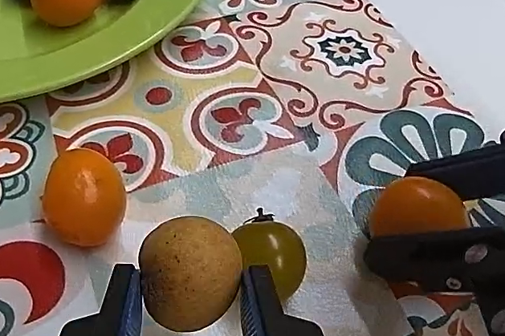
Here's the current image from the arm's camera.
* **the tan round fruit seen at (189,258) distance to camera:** 4.5 inches.
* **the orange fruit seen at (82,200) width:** 1.1 inches.
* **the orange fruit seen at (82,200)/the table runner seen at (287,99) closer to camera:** The orange fruit.
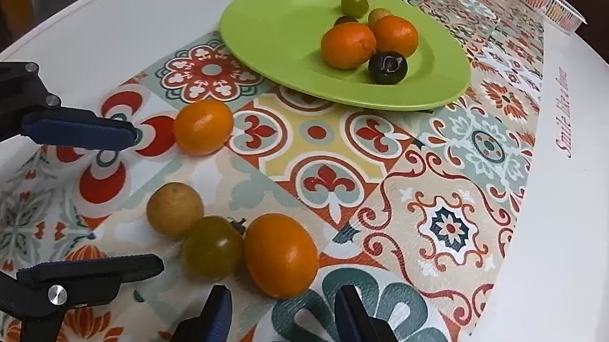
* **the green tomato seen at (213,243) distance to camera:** 5.0 inches.
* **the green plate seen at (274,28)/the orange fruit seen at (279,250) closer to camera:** The orange fruit.
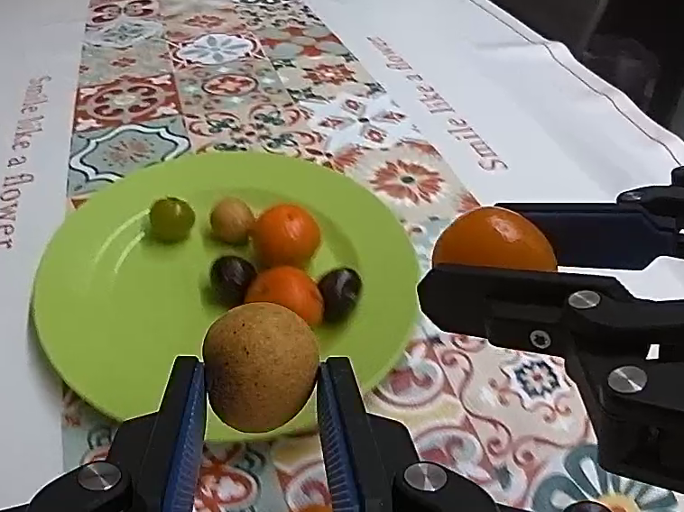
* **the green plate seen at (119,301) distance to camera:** 12.1 inches.
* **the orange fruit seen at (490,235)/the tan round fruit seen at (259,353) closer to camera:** The tan round fruit.
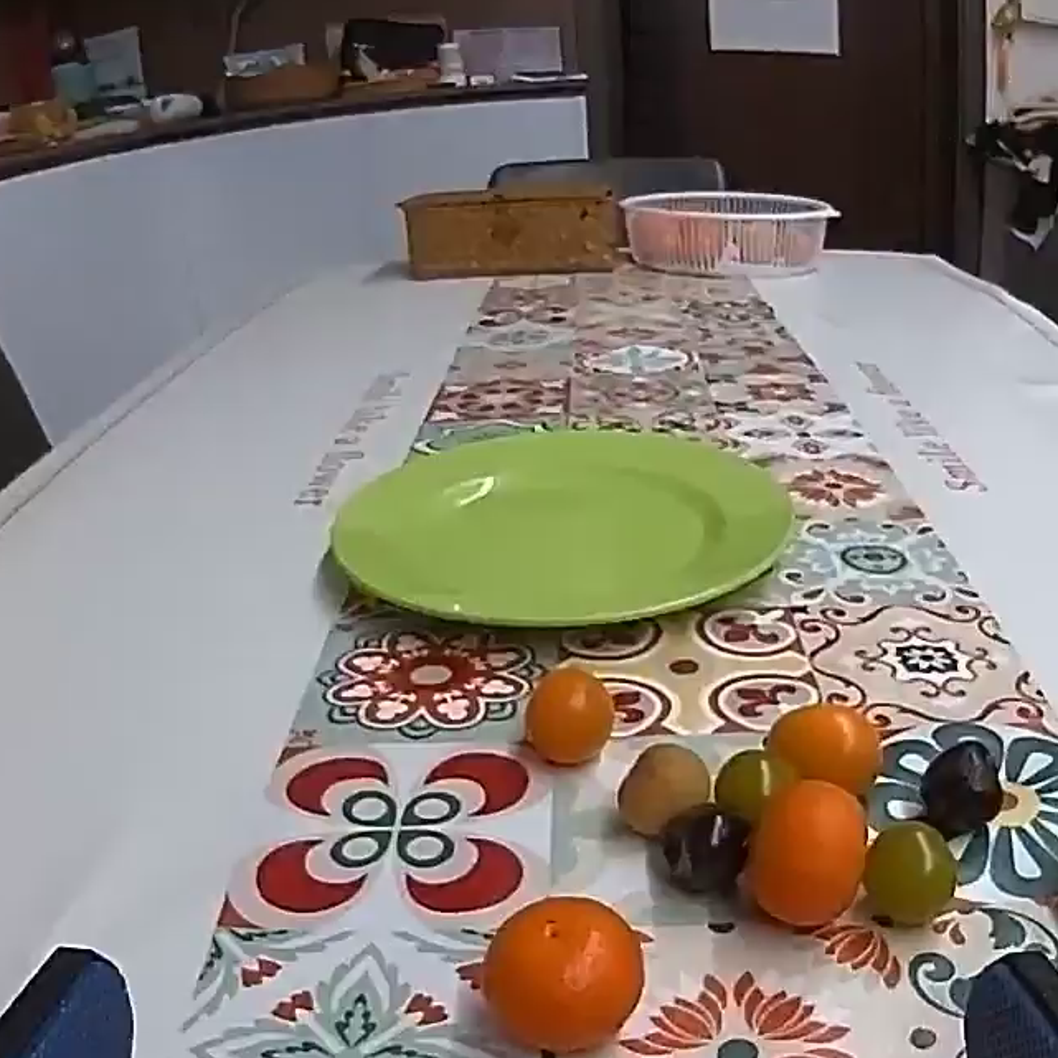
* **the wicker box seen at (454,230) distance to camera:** 44.4 inches.
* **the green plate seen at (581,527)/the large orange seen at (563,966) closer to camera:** The large orange.
